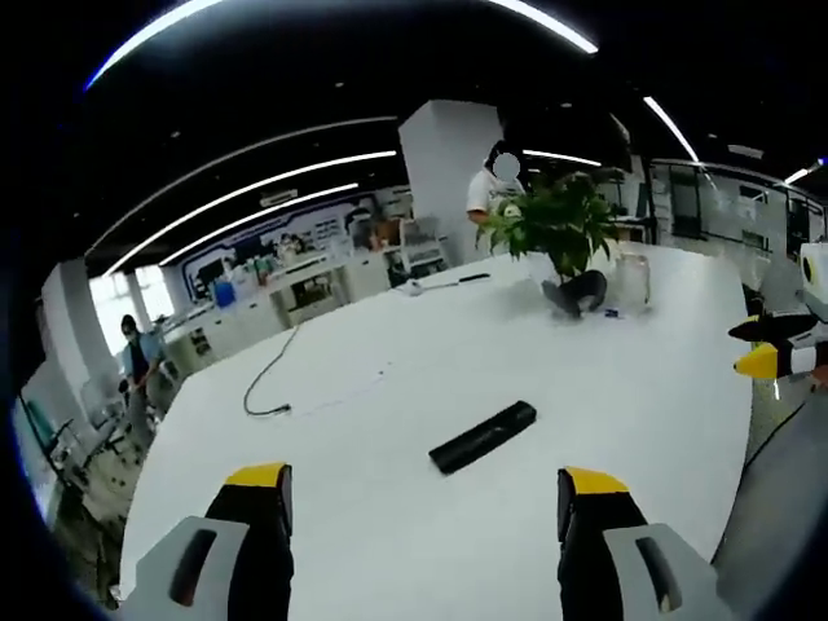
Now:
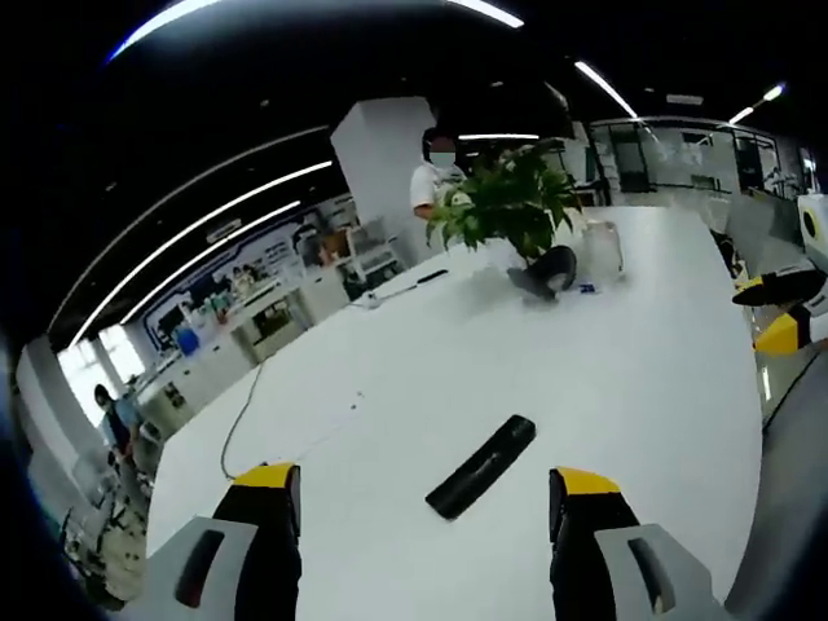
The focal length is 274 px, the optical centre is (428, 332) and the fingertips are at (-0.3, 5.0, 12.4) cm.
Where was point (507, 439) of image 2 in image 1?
[511, 419]
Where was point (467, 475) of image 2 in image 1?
[470, 440]
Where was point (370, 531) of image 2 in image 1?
[373, 475]
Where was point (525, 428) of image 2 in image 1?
[528, 413]
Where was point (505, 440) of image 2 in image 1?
[508, 419]
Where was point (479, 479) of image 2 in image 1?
[480, 445]
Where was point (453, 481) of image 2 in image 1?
[456, 444]
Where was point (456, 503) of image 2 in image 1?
[456, 460]
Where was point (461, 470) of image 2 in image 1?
[465, 435]
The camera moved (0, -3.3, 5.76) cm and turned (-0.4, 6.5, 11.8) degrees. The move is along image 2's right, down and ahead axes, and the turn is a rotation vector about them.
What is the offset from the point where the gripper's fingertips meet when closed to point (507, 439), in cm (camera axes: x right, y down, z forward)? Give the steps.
Same point in image 1: (511, 419)
Lens distortion: too large to triangulate
Estimated depth ≈ 28.6 cm
Right of the camera ≈ 9.1 cm
Down from the camera ≈ 12.1 cm
From the fingertips = (right, down, depth) - fingertips = (9.1, 12.1, 28.6) - (-0.3, 5.0, 12.4) = (9.4, 7.1, 16.2) cm
Between the fingers? no
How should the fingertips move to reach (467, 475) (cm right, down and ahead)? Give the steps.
Same point in image 1: (470, 440)
Lens distortion: too large to triangulate
Estimated depth ≈ 26.4 cm
Right of the camera ≈ 4.2 cm
Down from the camera ≈ 15.3 cm
From the fingertips = (right, down, depth) - fingertips = (4.2, 15.3, 26.4) - (-0.3, 5.0, 12.4) = (4.5, 10.3, 14.0) cm
Between the fingers? no
